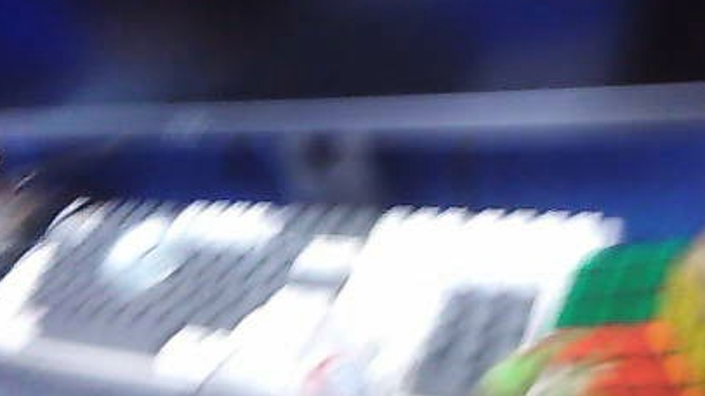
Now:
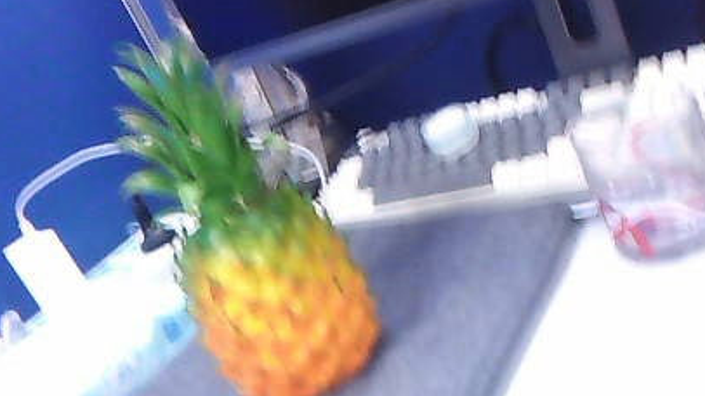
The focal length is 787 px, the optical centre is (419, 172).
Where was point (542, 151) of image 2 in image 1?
[230, 327]
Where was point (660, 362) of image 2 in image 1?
out of view
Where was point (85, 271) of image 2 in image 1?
out of view
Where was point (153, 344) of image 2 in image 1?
out of view
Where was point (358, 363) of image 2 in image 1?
out of view
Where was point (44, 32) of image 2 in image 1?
out of view
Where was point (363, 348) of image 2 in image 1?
out of view
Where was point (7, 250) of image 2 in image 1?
out of view
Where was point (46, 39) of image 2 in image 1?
out of view
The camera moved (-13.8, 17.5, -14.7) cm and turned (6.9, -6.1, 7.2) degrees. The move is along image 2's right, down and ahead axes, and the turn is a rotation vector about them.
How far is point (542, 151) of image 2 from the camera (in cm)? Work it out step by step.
Match in image 1: (230, 327)
Lens distortion: small
With the camera's turn undone = (230, 327) rotated by (-6.9, 6.1, -7.2) degrees = (339, 442)
Disparity in y = 442 - 151 = 291 px
Pixels from centre = 442 - 172 = 270 px
Depth = (focal length · move down - pixels from centre · move ahead) / disparity = (787 · 17.5 - 270 · (-14.7)) / 291 = (13772.5 - (-3969)) / 291 = 17741.5 / 291 = 61.0 cm
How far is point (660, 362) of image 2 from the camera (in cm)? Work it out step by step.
Match in image 1: out of view, so can't triangulate
Estimated depth ≈ 41.6 cm
